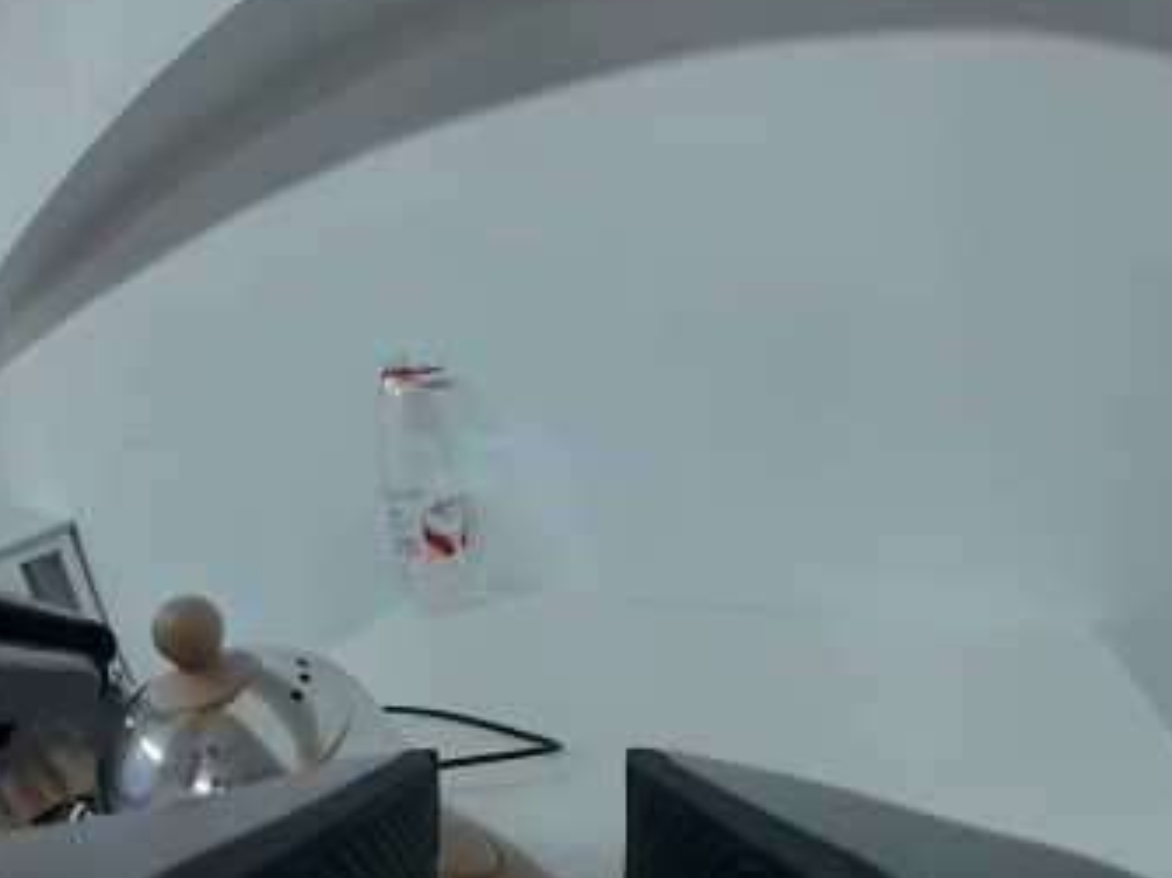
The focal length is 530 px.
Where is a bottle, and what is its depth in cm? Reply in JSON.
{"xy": [428, 529], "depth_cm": 58.0}
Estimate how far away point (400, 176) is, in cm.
53.3
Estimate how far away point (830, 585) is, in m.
0.488
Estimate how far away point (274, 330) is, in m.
0.696
